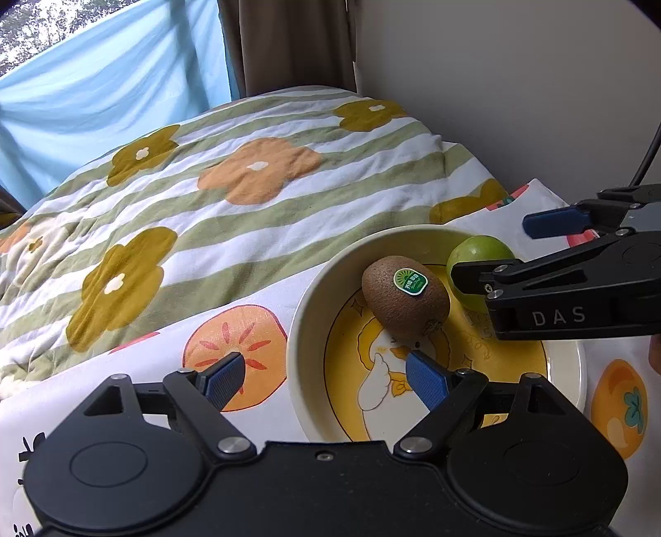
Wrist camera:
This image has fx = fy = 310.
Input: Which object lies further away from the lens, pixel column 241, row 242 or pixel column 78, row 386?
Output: pixel column 241, row 242
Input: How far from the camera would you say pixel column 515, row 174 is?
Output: 28.3 inches
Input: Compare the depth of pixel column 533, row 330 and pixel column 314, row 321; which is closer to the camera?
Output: pixel column 533, row 330
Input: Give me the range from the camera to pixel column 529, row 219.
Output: 6.7 inches
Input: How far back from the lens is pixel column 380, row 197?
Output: 22.6 inches
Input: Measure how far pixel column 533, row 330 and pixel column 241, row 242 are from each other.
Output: 19.6 inches
